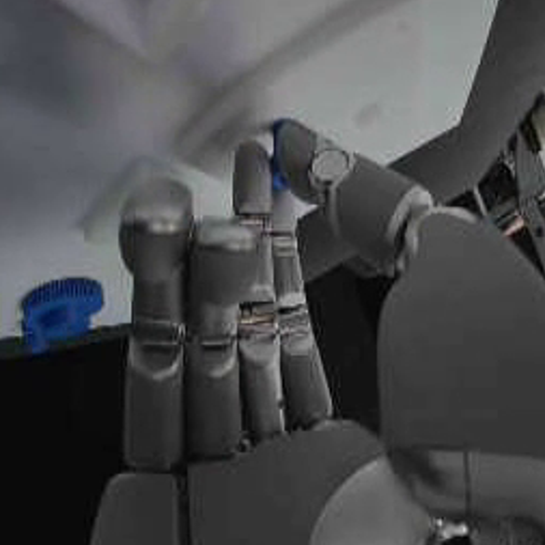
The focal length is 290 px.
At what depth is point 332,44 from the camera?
0.317ft

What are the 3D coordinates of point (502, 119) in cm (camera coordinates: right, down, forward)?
(24.4, -13.5, 22.9)

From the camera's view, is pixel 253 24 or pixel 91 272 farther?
pixel 91 272

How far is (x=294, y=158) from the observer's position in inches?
4.18

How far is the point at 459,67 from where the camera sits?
0.432ft

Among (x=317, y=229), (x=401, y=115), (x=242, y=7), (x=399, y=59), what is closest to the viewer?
(x=242, y=7)

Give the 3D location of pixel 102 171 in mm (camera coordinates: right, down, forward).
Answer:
(-74, -33, 113)

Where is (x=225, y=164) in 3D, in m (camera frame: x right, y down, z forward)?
(-0.025, -0.044, 0.146)

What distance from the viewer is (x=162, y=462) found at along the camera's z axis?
79 mm

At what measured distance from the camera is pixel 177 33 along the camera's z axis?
0.249 feet

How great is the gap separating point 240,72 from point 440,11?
0.294 feet

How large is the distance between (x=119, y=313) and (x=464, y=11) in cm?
33.9

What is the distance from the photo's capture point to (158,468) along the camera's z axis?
0.079 meters

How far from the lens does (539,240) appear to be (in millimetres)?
826

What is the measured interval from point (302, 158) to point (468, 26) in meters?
0.106

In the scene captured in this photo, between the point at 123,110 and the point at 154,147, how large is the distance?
2.4 centimetres

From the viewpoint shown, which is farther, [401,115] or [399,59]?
[401,115]

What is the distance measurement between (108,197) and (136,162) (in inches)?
0.92

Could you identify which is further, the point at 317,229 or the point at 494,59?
the point at 317,229

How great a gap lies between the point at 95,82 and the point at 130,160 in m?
0.039

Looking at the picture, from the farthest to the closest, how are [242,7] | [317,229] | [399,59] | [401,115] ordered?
1. [317,229]
2. [401,115]
3. [399,59]
4. [242,7]

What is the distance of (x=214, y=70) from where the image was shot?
93mm

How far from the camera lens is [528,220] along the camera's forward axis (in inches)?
33.43
